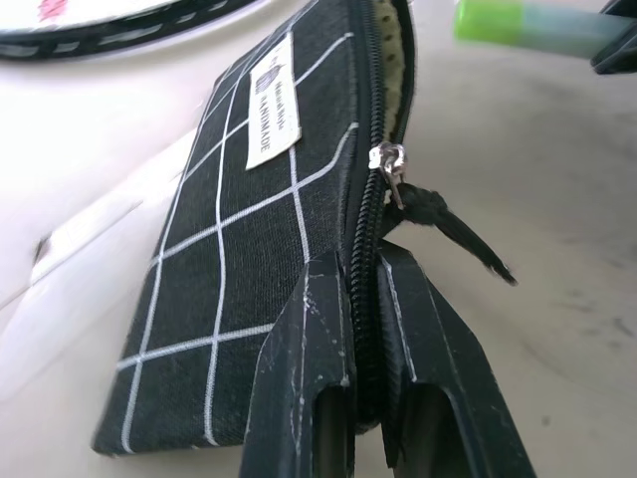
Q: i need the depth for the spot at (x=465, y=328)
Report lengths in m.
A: about 0.065 m
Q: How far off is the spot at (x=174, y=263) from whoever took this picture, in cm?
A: about 16.3 cm
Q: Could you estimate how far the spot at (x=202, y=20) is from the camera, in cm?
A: about 29.3 cm
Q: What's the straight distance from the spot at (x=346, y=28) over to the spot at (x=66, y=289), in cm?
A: about 15.7 cm
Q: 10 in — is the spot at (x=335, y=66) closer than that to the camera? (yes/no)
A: yes
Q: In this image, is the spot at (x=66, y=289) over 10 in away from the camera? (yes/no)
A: no
